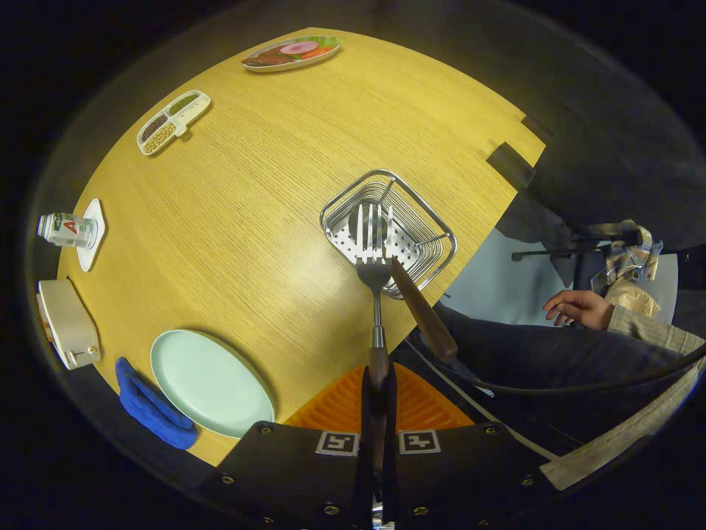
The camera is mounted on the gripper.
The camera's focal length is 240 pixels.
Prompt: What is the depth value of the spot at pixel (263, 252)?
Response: ~0.267 metres

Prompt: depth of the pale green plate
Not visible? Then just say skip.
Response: ~0.240 metres

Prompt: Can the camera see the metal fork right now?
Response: Yes

